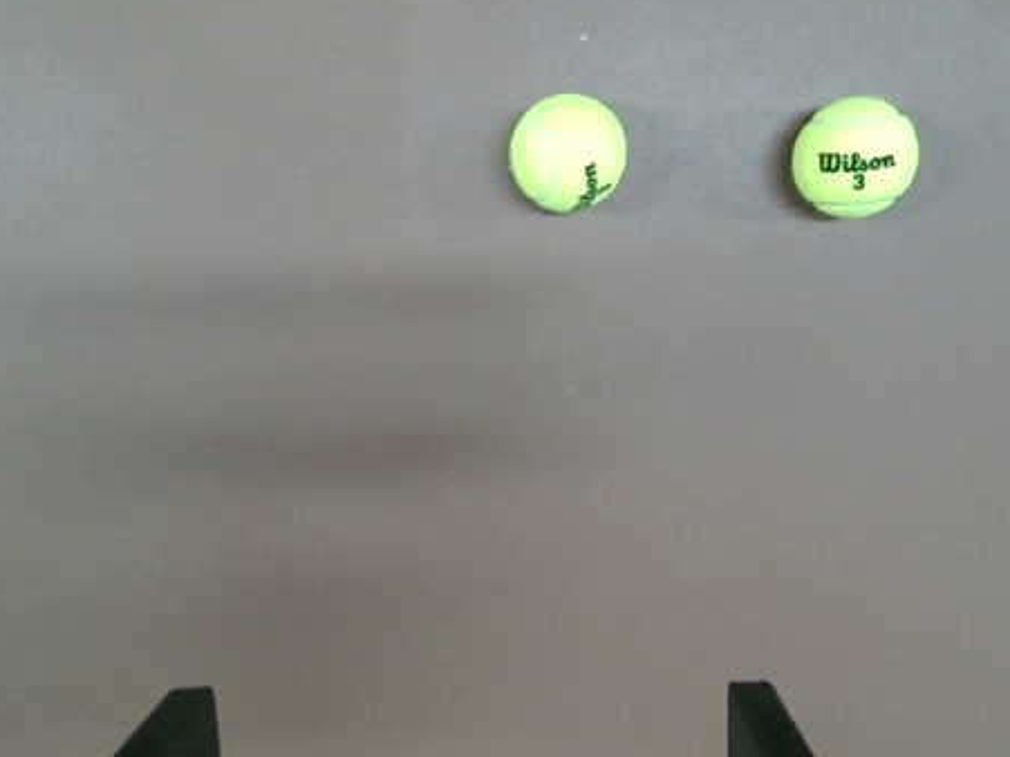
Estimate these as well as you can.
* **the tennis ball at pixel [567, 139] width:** 6.6 centimetres.
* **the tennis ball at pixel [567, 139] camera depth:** 48.3 centimetres.
